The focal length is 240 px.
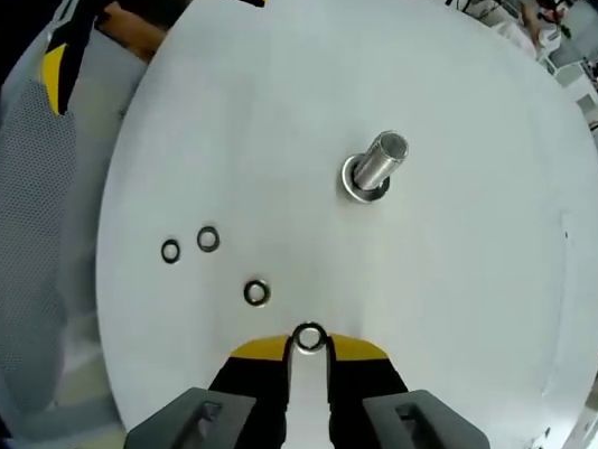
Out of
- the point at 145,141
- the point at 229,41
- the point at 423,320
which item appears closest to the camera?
the point at 423,320

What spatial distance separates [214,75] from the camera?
0.192 m

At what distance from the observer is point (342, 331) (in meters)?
0.157

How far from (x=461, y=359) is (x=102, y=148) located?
409 millimetres

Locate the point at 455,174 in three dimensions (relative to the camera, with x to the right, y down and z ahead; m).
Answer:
(0.143, -0.047, 0.181)

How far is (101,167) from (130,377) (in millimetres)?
209

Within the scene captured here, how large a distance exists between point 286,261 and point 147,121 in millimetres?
191

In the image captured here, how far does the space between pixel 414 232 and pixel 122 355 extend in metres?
0.276

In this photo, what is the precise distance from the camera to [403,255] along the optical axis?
0.167m

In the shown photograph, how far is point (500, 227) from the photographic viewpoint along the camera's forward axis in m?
0.174

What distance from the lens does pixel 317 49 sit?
200 millimetres

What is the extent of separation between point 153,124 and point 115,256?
0.417ft

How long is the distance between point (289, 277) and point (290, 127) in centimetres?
11.7

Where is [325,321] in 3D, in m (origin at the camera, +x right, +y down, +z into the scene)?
(0.019, 0.069, 0.158)

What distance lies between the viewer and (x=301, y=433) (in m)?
0.141

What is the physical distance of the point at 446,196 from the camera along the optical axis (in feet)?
0.579

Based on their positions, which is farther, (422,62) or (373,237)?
(422,62)

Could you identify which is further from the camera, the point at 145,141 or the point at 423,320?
the point at 145,141

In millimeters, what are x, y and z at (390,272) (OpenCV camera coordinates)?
(68, 35, 165)

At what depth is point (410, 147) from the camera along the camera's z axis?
182 mm

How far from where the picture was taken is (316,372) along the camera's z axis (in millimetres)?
151

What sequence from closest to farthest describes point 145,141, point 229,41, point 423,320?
point 423,320, point 145,141, point 229,41
